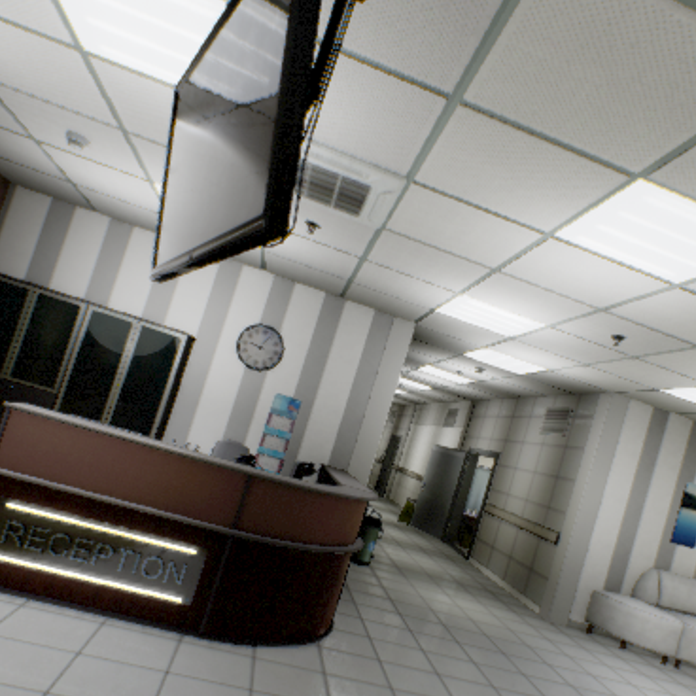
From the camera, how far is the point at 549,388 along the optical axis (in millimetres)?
9430

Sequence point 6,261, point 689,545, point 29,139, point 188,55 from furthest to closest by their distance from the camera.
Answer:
point 689,545
point 6,261
point 29,139
point 188,55

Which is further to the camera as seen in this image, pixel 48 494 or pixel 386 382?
pixel 386 382

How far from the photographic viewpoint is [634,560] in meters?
7.98

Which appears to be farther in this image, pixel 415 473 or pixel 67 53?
pixel 415 473

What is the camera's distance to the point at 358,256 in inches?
232

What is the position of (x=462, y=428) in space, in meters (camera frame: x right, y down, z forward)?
(2.81, 1.99, 14.31)

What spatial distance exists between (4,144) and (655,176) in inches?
225

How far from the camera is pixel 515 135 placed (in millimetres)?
3071

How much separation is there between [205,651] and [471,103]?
11.9 feet

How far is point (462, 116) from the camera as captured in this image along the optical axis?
308cm

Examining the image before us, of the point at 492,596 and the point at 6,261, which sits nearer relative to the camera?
the point at 6,261

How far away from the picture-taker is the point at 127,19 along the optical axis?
3.31 m

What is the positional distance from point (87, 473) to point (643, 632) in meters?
6.85

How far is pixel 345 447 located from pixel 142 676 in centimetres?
454

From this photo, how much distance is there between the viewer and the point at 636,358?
6187 mm

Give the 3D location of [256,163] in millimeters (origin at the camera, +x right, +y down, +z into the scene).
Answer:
(-234, -477, 1696)

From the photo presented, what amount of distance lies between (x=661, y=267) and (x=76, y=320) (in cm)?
587

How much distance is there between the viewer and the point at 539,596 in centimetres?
817

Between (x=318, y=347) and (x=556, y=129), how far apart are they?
17.0 feet

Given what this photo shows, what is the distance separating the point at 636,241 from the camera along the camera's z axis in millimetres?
3690

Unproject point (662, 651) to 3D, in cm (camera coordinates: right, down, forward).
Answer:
(402, 387, 702)

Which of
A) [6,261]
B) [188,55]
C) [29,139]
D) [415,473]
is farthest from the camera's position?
[415,473]
